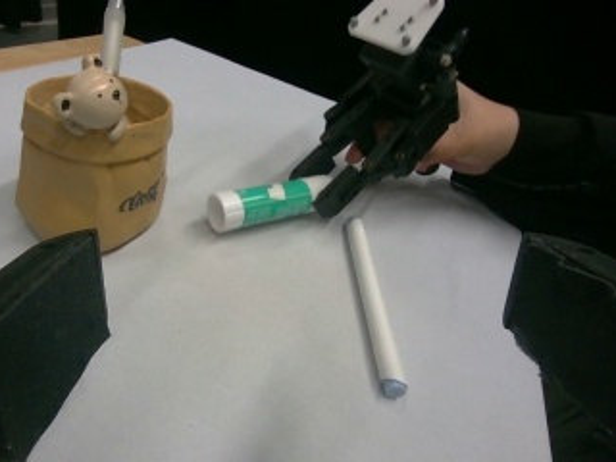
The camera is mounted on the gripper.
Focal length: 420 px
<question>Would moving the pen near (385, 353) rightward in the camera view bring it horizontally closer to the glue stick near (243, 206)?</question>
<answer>no</answer>
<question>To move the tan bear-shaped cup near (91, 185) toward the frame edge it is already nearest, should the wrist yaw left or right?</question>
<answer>right</answer>
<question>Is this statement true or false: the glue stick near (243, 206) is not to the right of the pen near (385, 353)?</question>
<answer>true</answer>
